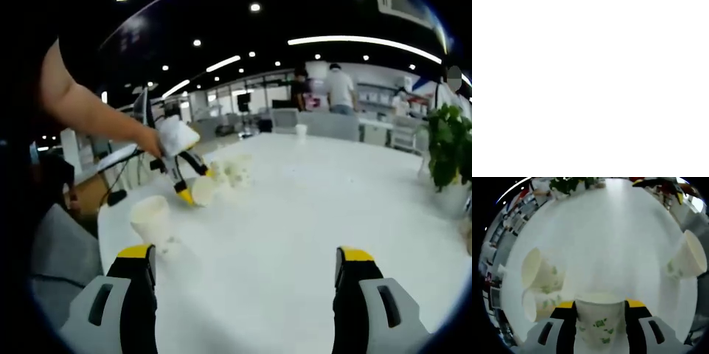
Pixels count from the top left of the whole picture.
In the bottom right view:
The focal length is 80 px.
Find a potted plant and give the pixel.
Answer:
[570,182]

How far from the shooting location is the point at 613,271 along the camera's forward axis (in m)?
0.158

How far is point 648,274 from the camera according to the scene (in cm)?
14.2

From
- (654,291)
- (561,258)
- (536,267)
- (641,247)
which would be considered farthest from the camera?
(561,258)

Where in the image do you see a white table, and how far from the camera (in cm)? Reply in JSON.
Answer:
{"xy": [620, 243], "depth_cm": 17.8}

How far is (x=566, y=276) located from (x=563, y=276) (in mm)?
11

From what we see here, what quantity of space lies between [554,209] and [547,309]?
22.11 inches

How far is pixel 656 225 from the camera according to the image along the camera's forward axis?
182 millimetres

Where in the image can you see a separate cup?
(686, 260)

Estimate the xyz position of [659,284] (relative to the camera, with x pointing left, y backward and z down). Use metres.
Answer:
(-0.131, -0.131, 0.036)

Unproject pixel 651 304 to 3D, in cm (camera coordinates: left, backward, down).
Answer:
(-10.7, -12.1, 7.6)

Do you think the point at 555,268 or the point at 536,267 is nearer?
the point at 536,267

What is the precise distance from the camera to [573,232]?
219mm

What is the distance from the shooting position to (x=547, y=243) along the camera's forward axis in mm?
228

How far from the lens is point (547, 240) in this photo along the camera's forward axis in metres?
0.235

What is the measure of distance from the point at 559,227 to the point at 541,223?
232mm

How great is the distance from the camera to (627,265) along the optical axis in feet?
0.517

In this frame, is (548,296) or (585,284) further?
(585,284)

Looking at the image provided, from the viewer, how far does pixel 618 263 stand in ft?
0.533

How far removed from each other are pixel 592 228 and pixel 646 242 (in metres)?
0.155
